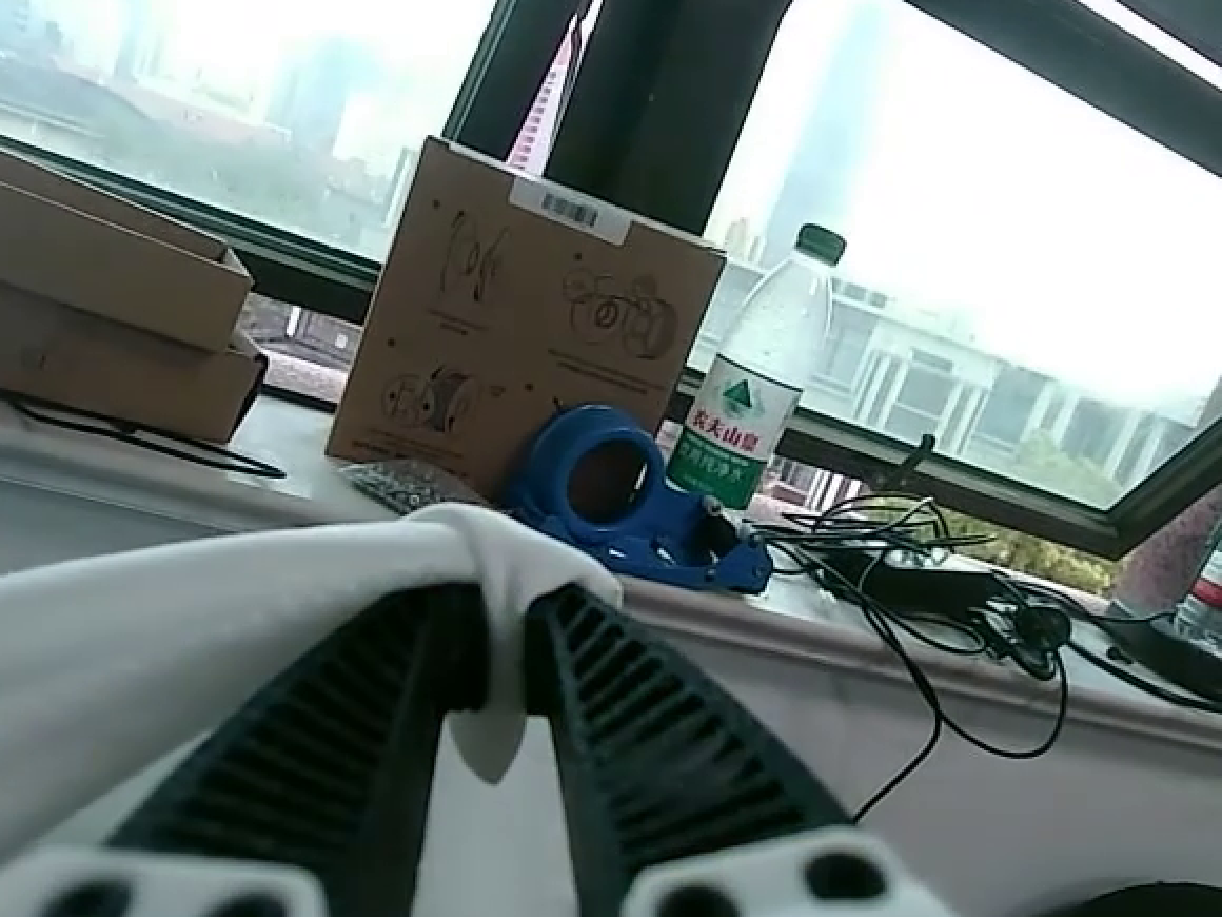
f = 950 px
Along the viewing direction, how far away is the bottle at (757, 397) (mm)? 598
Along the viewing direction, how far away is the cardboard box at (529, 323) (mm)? 514
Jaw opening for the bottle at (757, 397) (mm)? 58
